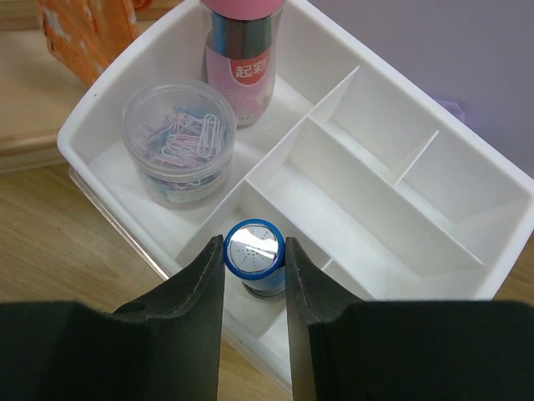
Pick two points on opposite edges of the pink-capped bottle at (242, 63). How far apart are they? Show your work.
Physical span: about 4.0 cm
Edge pixels: (206, 63), (274, 63)
Span in the image = 274 - 206 = 68 px
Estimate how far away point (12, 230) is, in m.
0.378
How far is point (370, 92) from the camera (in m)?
0.204
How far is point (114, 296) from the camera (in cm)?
37.1
